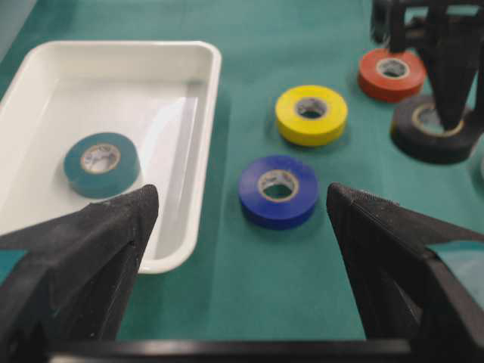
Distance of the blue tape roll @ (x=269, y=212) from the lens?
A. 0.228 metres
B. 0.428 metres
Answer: B
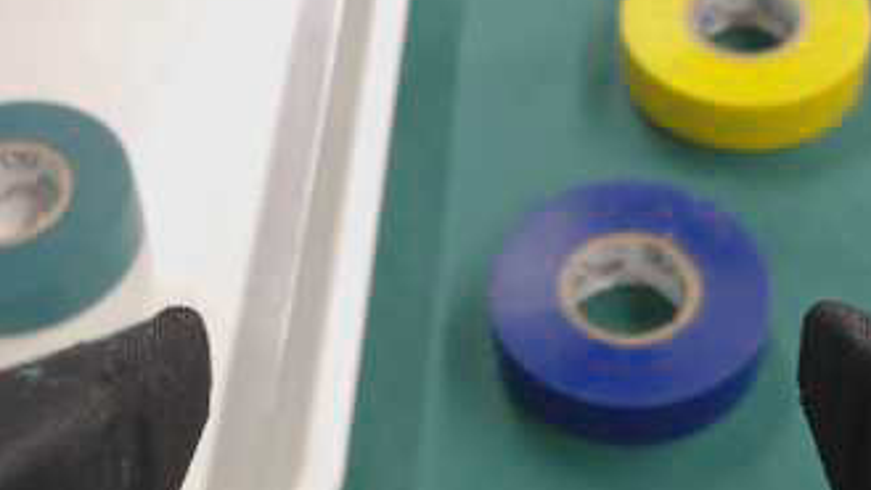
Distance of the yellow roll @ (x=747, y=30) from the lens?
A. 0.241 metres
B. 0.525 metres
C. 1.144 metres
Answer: B
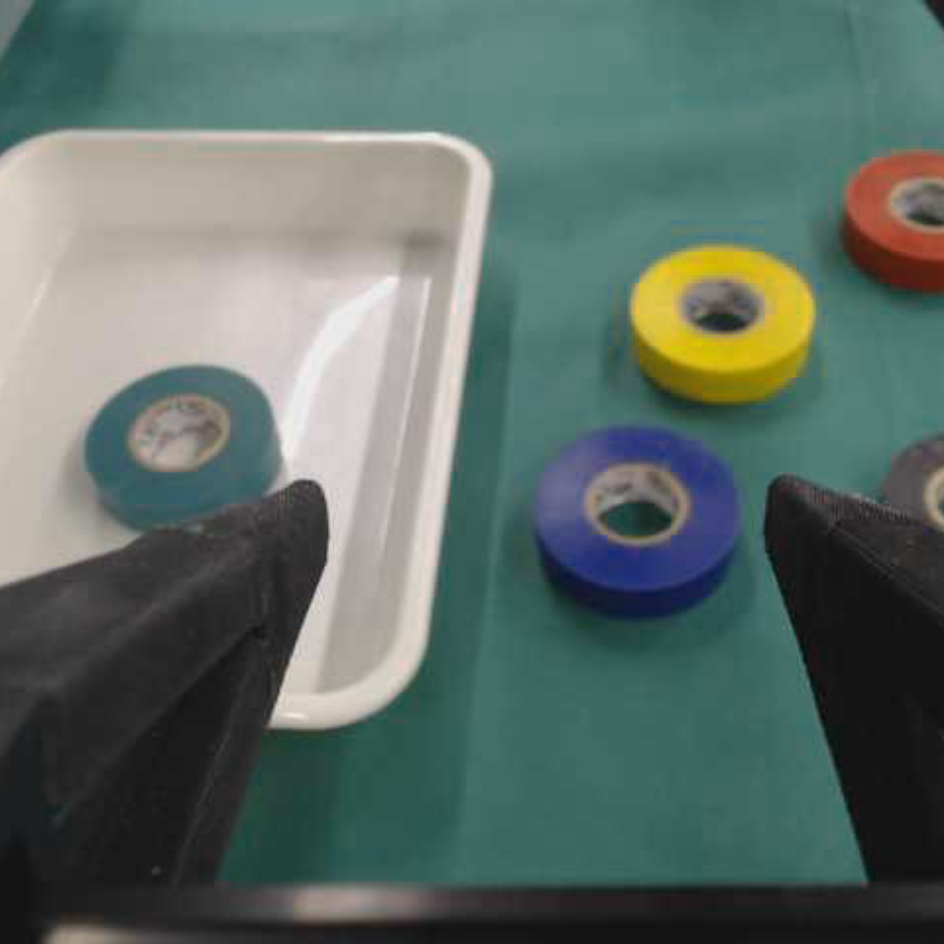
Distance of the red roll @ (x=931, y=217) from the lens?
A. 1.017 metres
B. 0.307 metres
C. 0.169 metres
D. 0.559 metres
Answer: D
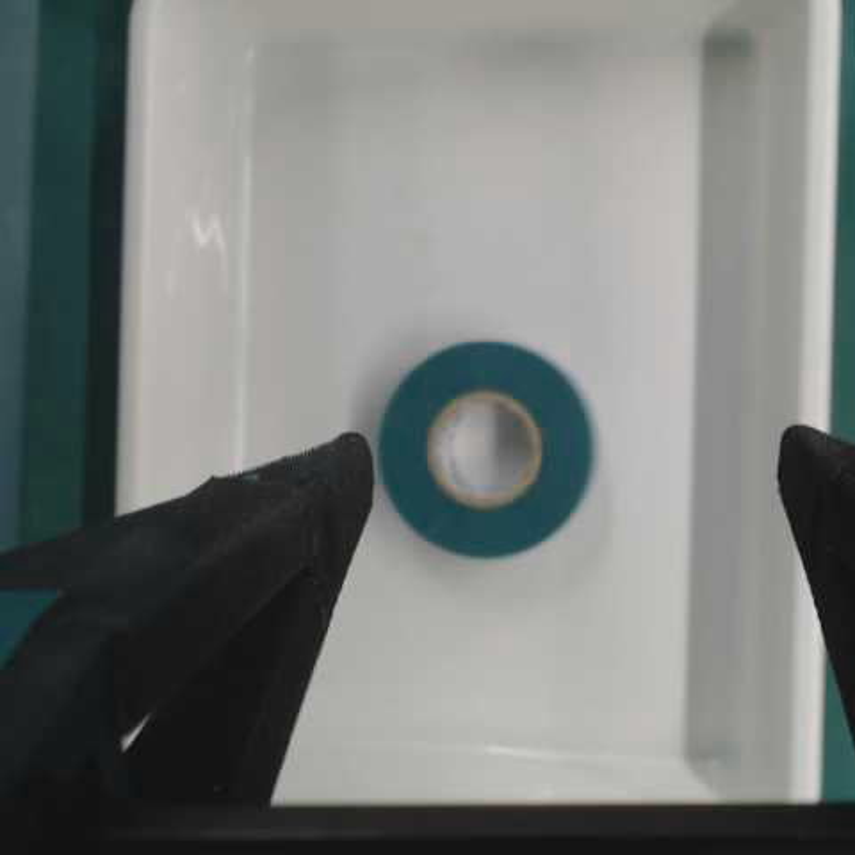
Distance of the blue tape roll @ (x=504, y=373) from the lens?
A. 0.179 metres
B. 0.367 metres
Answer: B
